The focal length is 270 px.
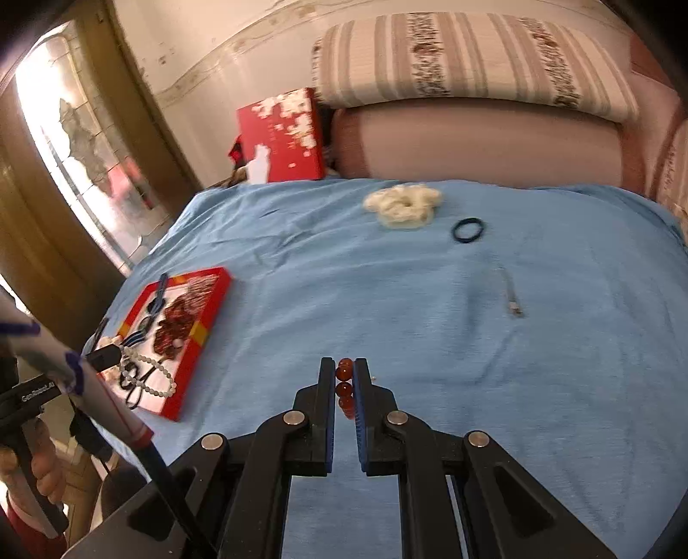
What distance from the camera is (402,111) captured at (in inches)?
17.72

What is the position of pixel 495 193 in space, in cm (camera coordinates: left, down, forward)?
(-29.6, -19.5, 41.0)

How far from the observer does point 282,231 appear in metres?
0.488

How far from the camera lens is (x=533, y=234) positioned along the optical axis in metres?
0.311

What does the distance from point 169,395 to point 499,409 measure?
374 mm

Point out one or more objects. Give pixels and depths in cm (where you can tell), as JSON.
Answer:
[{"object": "thin silvery clip", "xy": [512, 297], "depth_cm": 26.4}, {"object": "white fluffy scrunchie", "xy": [402, 207], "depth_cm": 39.6}, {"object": "striped cushion", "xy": [473, 65]}, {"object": "small dark hair tie", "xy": [468, 230]}]

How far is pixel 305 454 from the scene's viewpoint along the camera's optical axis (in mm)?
63

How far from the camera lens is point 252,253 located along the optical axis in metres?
0.470

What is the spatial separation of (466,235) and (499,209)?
0.108 metres

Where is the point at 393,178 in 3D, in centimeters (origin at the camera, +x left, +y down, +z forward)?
(-12.3, -26.6, 54.9)

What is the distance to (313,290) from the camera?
35.9 cm

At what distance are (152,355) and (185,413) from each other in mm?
152

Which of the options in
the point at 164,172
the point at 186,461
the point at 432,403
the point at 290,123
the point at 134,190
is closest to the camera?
the point at 186,461

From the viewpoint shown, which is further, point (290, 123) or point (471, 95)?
point (290, 123)

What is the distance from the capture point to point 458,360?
0.789 ft

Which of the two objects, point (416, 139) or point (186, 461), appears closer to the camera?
point (186, 461)

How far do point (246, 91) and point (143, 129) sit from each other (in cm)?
52.8

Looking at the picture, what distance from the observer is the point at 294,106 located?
1.605ft
